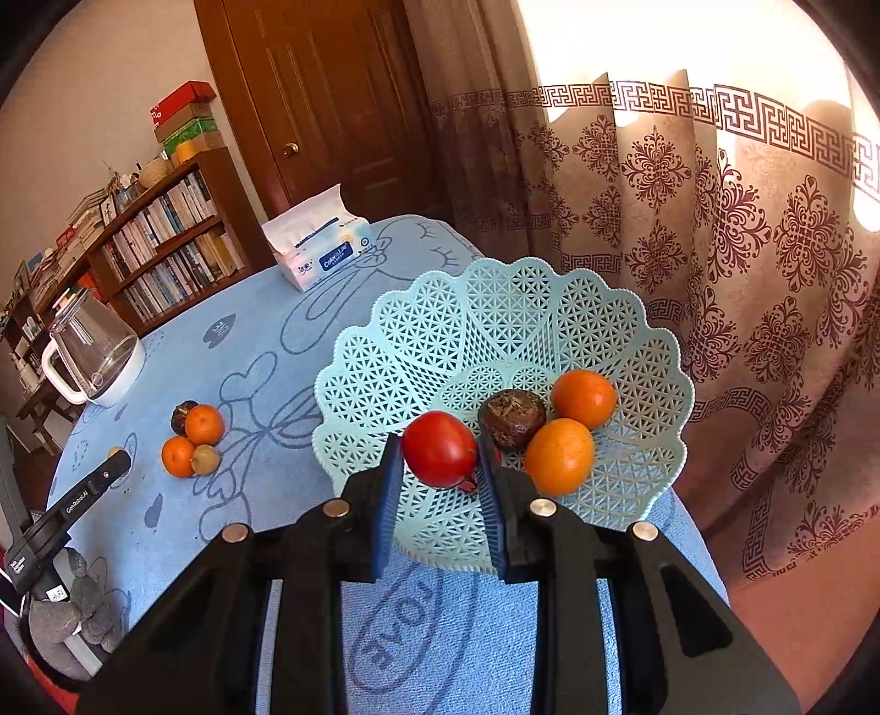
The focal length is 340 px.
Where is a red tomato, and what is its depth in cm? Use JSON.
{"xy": [438, 447], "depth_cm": 10.8}
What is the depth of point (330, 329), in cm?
33.6
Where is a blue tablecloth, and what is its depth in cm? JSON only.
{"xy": [247, 342], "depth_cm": 36.4}
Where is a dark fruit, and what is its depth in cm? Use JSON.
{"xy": [512, 416], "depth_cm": 18.7}
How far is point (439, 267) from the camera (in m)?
0.369
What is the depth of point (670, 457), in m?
0.126
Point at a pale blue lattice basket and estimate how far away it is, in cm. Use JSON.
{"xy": [495, 324], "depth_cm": 25.9}
